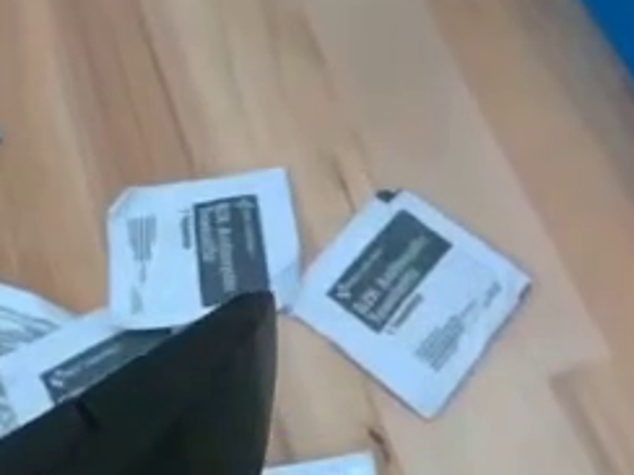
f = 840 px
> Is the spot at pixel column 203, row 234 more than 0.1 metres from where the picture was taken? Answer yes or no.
yes
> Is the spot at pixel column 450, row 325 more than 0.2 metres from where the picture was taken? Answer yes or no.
yes
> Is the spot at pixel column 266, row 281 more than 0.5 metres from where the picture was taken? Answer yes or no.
no
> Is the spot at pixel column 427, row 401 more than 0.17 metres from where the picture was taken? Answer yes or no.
yes
